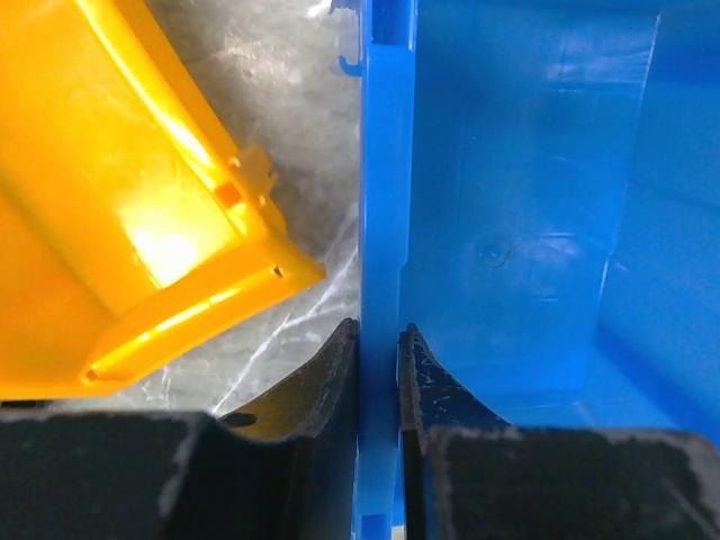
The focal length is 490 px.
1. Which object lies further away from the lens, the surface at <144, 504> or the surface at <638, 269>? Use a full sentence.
Depth comparison of the surface at <144, 504> and the surface at <638, 269>: the farther is the surface at <638, 269>.
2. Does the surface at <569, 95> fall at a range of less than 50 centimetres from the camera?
Yes.
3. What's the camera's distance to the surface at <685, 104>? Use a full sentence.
Measured from the camera, the surface at <685, 104> is 19 centimetres away.
